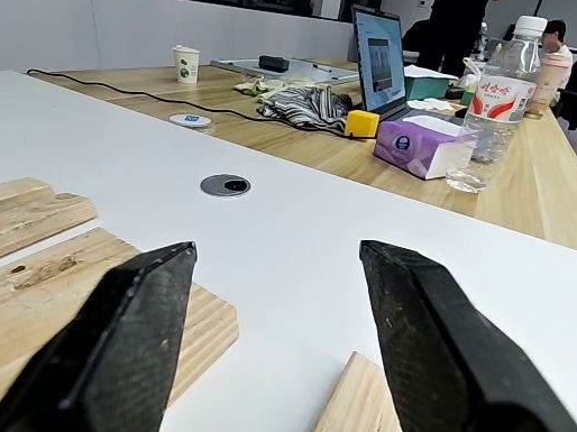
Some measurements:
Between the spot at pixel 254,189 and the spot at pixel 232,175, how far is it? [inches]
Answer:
1.7 inches
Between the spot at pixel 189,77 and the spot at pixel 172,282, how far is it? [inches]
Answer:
40.3 inches
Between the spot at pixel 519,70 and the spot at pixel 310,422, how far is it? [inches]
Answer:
18.8 inches
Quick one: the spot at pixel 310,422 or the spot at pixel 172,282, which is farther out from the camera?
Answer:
the spot at pixel 310,422
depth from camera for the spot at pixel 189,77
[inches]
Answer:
38.9 inches
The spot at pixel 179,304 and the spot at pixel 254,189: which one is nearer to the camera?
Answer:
the spot at pixel 179,304
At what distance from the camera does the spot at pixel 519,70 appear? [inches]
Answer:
17.4 inches
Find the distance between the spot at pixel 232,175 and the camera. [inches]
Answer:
17.3 inches
